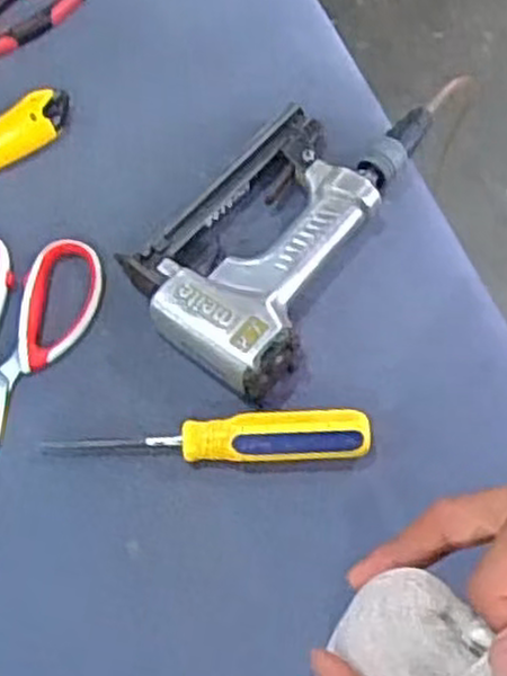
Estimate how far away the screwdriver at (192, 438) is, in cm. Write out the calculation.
Edge pixels: (39, 448), (372, 432)
True size parallel to the image plane ≈ 20.3 cm
Size in the image = sqrt((372 - 39)^2 + (448 - 432)^2) = 333 px
Focal length ≈ 870 px
Depth = focal length * true size / size in the image = 870 * 20.3 / 333 = 53.0 cm
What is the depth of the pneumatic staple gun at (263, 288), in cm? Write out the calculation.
Edge pixels: (356, 168), (179, 351)
True size parallel to the image plane ≈ 17.0 cm
Size in the image = sqrt((356 - 179)^2 + (351 - 168)^2) = 255 px
Depth = focal length * true size / size in the image = 870 * 17.0 / 255 = 58.0 cm
